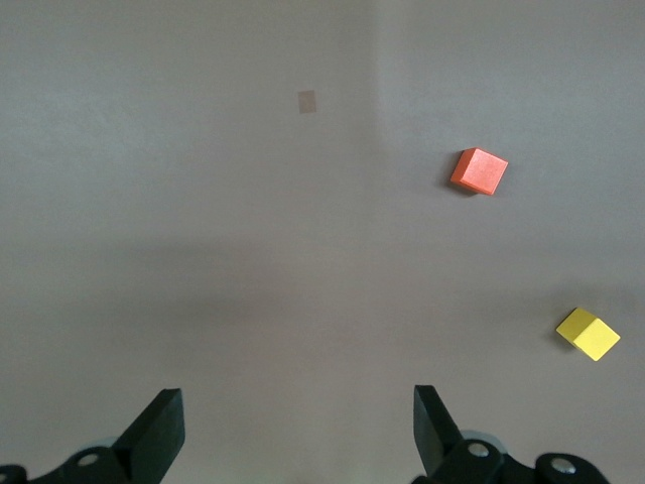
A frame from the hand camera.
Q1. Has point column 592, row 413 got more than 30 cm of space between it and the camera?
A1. Yes

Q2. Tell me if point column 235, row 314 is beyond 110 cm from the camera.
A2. No

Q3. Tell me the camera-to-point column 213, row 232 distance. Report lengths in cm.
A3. 58 cm

